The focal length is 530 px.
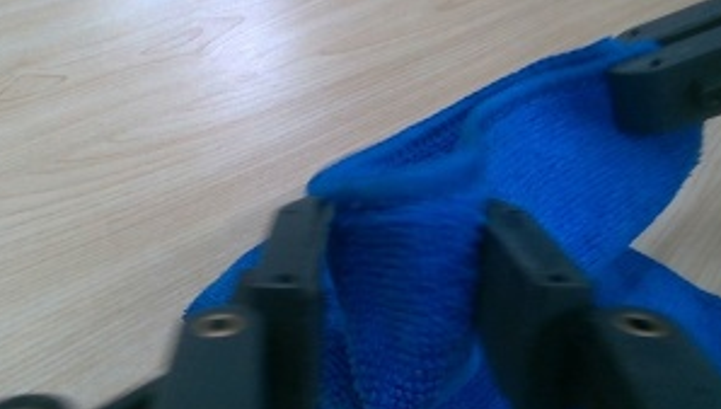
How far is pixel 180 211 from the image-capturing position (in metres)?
0.203

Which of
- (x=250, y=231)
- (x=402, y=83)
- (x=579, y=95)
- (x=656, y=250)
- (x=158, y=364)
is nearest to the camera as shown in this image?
(x=579, y=95)

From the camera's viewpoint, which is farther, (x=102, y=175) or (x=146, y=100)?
(x=146, y=100)

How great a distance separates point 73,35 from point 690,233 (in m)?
0.309

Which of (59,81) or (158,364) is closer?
(158,364)

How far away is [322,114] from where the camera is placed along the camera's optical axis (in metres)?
0.249

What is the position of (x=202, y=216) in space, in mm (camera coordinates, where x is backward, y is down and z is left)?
(-202, 5, 62)

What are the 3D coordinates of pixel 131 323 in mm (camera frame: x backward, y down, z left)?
(-171, 39, 76)

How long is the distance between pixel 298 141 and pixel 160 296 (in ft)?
0.304

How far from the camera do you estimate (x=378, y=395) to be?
0.093m

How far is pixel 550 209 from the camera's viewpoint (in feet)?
0.414

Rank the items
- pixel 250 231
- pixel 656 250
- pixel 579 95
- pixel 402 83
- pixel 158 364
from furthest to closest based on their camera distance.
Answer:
pixel 402 83 > pixel 656 250 > pixel 250 231 > pixel 158 364 > pixel 579 95

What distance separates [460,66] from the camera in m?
0.291

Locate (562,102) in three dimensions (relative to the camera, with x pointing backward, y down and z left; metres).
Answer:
(-0.136, -0.026, -0.051)

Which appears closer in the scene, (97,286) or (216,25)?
(97,286)

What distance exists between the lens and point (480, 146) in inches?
4.34

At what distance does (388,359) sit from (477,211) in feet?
0.103

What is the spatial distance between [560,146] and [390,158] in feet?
0.157

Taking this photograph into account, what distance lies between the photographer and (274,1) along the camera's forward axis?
1.008 feet

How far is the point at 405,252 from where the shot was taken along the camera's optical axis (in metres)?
0.095

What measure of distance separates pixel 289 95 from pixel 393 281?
178 millimetres

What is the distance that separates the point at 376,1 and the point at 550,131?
0.727 ft

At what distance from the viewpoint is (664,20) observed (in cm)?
15.0
